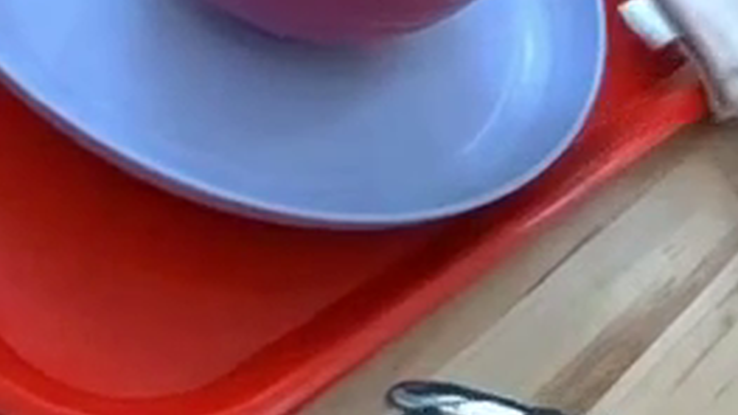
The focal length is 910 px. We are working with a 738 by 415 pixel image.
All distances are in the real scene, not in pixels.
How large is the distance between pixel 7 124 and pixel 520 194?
170mm

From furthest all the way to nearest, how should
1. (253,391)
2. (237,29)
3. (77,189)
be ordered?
(237,29) > (77,189) > (253,391)

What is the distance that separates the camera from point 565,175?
0.337m

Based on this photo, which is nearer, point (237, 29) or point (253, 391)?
point (253, 391)

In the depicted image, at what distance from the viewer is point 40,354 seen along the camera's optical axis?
24.6cm

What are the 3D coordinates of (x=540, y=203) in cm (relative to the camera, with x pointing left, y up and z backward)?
(-6.1, 0.1, -32.0)

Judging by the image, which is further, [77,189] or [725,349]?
[725,349]

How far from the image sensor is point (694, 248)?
0.369 metres

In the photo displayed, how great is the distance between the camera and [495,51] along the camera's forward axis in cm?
36.4

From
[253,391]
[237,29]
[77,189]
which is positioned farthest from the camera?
[237,29]

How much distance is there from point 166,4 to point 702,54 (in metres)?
0.229

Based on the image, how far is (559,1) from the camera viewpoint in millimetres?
370

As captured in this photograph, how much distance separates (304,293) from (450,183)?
64 millimetres

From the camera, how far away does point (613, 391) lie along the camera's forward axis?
1.037 ft

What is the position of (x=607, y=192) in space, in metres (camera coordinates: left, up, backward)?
(-0.097, 0.006, -0.366)

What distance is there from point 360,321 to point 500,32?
0.154 metres

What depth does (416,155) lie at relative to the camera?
32.3 cm

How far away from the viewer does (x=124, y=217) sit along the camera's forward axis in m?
0.277

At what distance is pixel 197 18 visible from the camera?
1.050 feet

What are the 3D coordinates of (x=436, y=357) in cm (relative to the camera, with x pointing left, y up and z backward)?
(-2.2, -5.0, -29.5)

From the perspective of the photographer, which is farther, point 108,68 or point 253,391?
point 108,68

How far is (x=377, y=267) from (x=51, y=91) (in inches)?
4.46

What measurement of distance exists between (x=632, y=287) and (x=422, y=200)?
101mm
